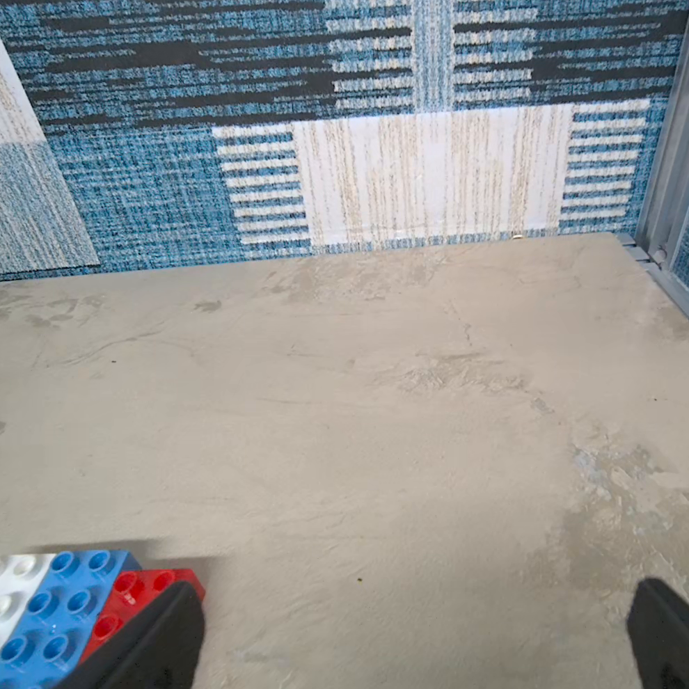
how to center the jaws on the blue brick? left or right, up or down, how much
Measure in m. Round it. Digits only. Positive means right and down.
(-0.14, 0.09)
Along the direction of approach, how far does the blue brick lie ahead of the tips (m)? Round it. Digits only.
0.05
